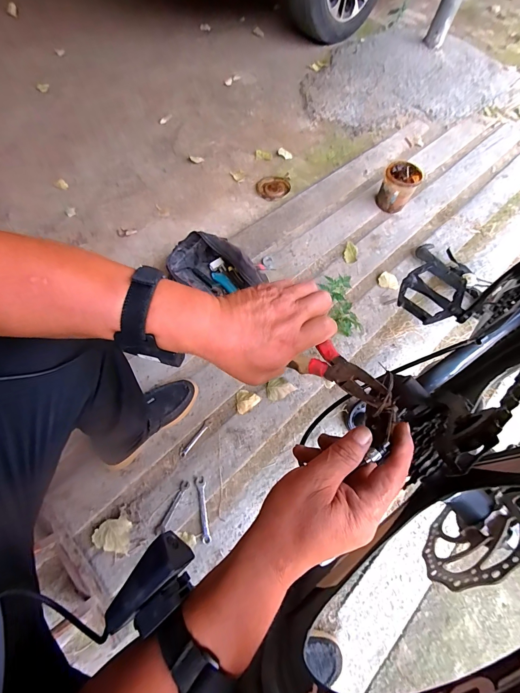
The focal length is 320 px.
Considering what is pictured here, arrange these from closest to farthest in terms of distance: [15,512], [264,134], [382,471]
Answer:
[382,471]
[15,512]
[264,134]

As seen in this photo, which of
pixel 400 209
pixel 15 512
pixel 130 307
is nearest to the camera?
pixel 130 307

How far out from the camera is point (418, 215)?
3.927 ft

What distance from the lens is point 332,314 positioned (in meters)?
0.922

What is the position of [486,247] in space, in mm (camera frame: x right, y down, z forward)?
(808, -355, 1143)

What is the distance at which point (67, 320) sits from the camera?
10.40 inches

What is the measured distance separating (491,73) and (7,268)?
2236 millimetres

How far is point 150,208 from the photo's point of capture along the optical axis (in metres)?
1.181

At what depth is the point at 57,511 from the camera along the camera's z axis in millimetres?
679

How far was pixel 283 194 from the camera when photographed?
1215 mm

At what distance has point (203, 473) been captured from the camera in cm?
75.5

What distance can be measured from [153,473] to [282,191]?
1.061m

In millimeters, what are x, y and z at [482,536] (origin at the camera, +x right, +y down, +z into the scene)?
(201, 172, 289)

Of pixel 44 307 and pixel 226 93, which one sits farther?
pixel 226 93

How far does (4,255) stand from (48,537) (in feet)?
2.179

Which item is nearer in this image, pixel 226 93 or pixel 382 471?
pixel 382 471

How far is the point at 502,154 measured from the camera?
136.9 cm

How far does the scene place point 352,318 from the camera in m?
0.900

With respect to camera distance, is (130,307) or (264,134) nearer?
(130,307)

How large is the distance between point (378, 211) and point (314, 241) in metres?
0.291

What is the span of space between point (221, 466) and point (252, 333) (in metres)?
0.558

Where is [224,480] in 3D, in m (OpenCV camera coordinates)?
(-0.085, 0.316, 0.757)

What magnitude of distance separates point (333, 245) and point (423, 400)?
92.6cm
